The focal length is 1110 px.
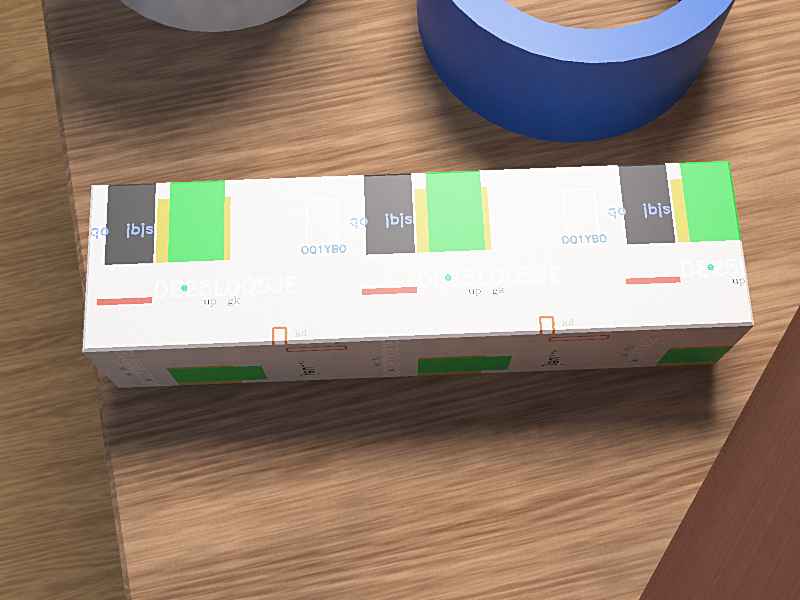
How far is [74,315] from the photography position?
3.701 ft

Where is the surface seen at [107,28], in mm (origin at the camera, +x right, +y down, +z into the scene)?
(-96, -89, 361)

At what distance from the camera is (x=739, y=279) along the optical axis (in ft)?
0.954

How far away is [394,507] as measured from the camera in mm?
311

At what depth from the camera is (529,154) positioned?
346mm

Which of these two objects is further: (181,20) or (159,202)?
(181,20)

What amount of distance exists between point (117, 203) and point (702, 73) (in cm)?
18.8

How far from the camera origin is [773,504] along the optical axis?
0.706ft

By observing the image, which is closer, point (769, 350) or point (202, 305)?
point (202, 305)

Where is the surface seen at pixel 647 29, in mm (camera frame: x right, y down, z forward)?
(68, -75, 305)

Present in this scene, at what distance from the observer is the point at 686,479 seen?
314 millimetres

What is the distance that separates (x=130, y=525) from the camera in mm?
310

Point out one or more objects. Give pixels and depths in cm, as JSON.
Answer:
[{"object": "box", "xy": [414, 274], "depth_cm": 29.2}]

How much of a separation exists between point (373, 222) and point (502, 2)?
0.073 metres

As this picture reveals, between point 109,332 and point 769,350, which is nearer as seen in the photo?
point 109,332

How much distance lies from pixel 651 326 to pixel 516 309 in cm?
3.5

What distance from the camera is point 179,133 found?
1.146 feet

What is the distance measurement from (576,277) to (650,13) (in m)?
0.119
